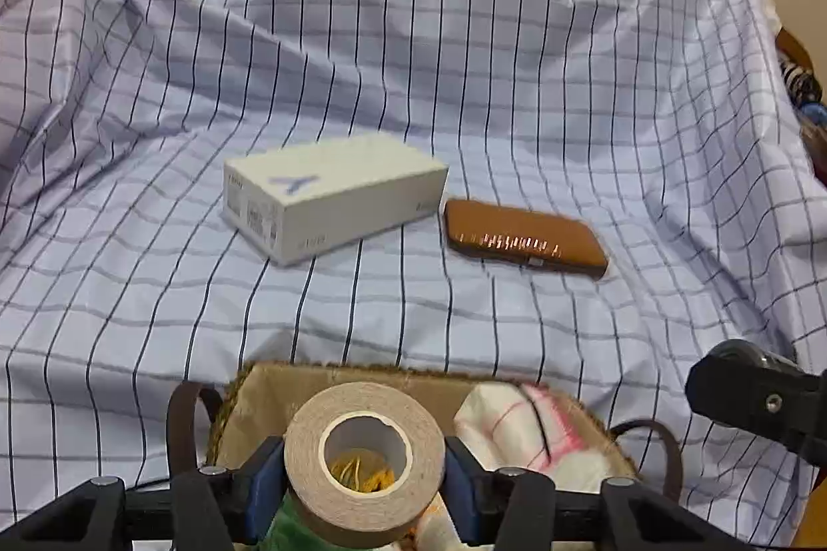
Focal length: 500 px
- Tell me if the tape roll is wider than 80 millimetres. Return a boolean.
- false
